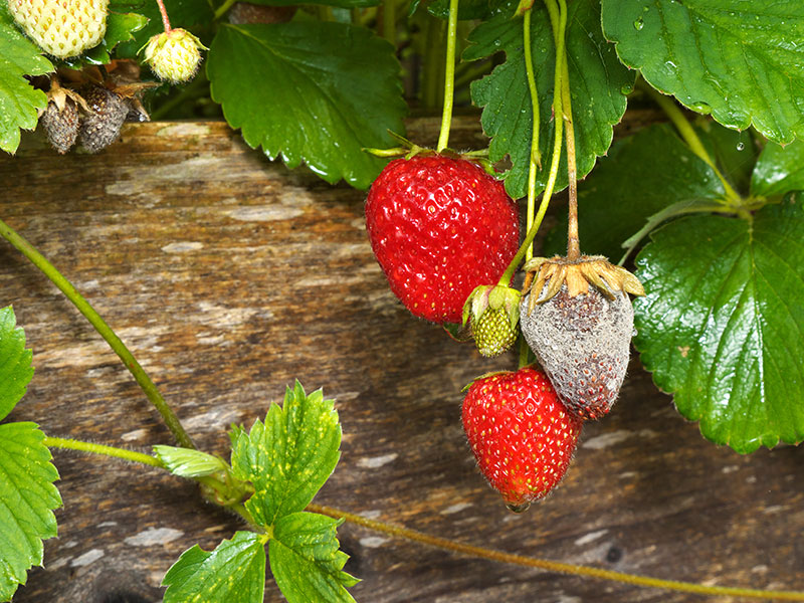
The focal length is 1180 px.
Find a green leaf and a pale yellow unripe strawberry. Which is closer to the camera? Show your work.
Green leaf: at (310, 93), depth ≈ 34.6 cm
Pale yellow unripe strawberry: at (174, 55), depth ≈ 29.3 cm
Comparison: 29.3 < 34.6
Closer: pale yellow unripe strawberry
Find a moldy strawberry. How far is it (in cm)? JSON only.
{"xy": [580, 328], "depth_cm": 26.7}
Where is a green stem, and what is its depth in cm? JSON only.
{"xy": [533, 130], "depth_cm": 29.5}
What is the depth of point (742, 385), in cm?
33.3
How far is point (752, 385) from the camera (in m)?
0.333
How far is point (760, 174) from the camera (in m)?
0.370
